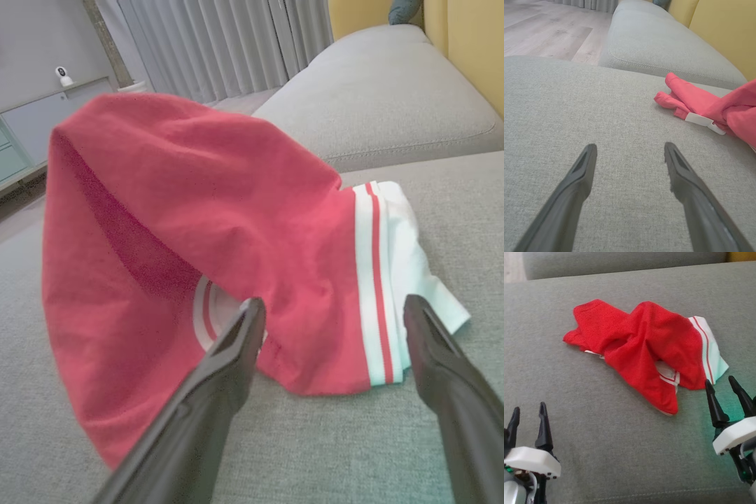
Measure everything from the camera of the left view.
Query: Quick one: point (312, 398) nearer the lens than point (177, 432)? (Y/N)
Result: N
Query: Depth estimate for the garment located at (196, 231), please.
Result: About 177 mm
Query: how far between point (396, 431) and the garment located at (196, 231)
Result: About 127 mm
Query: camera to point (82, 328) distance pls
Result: About 162 mm
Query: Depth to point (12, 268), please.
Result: About 431 mm
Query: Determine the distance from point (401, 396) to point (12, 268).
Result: About 437 mm
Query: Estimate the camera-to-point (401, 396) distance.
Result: About 135 mm
